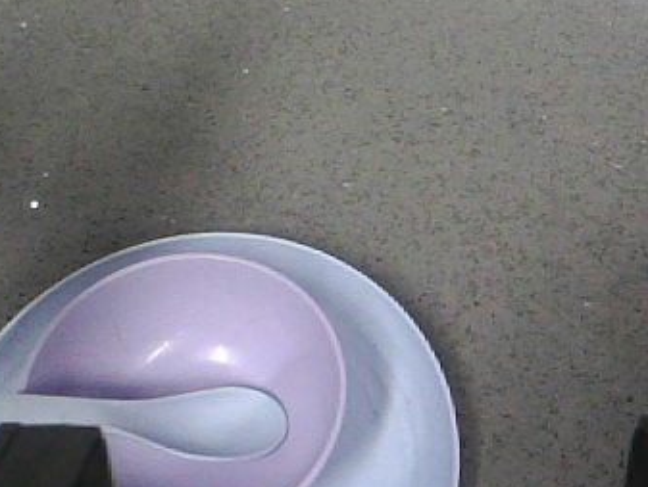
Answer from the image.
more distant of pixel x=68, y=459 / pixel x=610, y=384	pixel x=610, y=384
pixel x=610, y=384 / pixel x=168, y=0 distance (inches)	14.4
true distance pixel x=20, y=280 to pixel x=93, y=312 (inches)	3.6
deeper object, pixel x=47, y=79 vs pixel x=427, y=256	pixel x=47, y=79
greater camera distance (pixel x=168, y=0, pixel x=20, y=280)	pixel x=168, y=0
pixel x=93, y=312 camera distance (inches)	16.6
